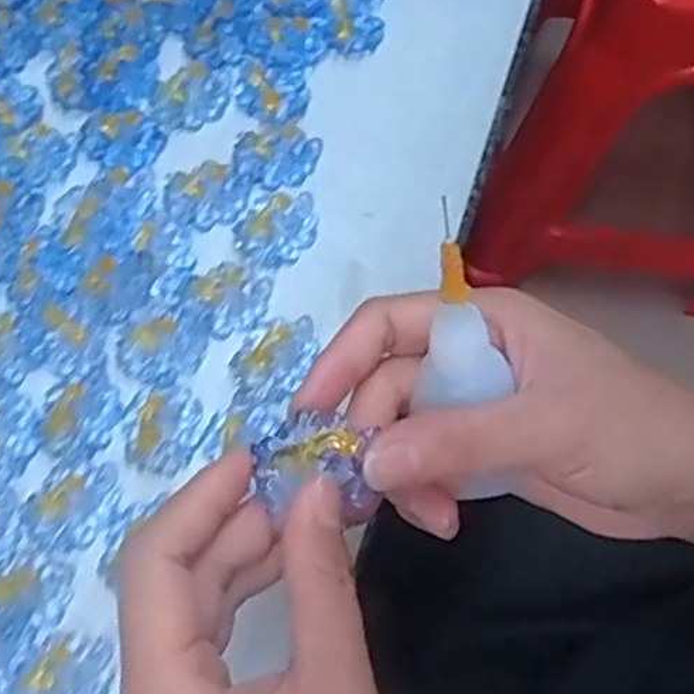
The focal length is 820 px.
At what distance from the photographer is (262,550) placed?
21.5cm

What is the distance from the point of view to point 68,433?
1.037 ft

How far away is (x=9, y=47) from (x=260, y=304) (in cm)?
17.8

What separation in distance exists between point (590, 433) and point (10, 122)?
281 millimetres

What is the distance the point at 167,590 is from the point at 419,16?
1.025 feet

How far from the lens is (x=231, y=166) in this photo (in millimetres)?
360

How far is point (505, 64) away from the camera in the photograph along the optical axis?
0.392 metres

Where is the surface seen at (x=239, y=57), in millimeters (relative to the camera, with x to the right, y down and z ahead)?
(-51, -135, 377)

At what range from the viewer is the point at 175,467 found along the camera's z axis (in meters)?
0.316

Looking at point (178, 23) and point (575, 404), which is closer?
point (575, 404)

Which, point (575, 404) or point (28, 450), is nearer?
point (575, 404)

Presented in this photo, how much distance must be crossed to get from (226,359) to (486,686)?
181 millimetres

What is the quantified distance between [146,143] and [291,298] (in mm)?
100

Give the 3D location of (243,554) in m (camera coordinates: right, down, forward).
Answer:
(-0.027, 0.054, 0.211)

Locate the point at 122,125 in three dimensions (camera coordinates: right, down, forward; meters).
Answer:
(-0.102, -0.100, 0.360)

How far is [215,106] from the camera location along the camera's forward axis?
0.373 meters

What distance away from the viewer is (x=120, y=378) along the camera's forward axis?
32.5cm

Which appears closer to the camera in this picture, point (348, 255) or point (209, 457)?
point (209, 457)

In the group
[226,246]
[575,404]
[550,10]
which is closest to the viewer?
[575,404]

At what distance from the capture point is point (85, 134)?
35.9cm

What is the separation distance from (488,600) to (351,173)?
0.199 metres

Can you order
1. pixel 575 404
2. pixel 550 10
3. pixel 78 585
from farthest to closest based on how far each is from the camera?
pixel 550 10 → pixel 78 585 → pixel 575 404

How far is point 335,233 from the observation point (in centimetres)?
35.6
